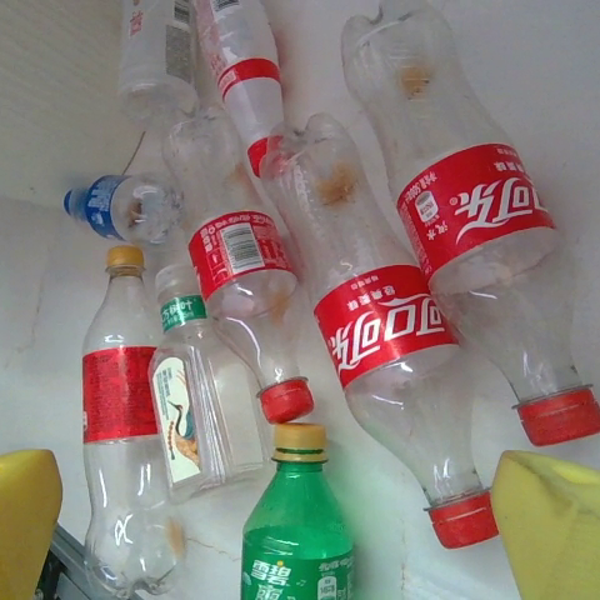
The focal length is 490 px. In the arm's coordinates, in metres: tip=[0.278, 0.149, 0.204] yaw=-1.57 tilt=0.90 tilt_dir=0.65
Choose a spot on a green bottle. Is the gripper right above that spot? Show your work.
Green bottle: at (298, 538)
Spot straight below the gripper: (510, 433)
Gap right in the picture ≈ -0.095 m
Gap up in the picture ≈ -0.054 m
Picture right, in the arm's axes = (cos(yaw), sin(yaw)) = (cos(-1.57), sin(-1.57)) = (0.001, -1.000)
Picture up, in the arm's axes = (-sin(yaw), cos(yaw)) = (1.000, 0.001)
Move = gap right × picture right + gap up × picture up = -0.095 × (0.001, -1.000) + (-0.054) × (1.000, 0.001) = (-0.054, 0.095) m
Target = tip + move = (0.278, 0.149) + (-0.054, 0.095) = (0.224, 0.244) m
Distance to move = √((-0.054)² + 0.095²) = 0.109 m
Lined up (within 0.02 m)? 0.109 ≥ 0.02, so no
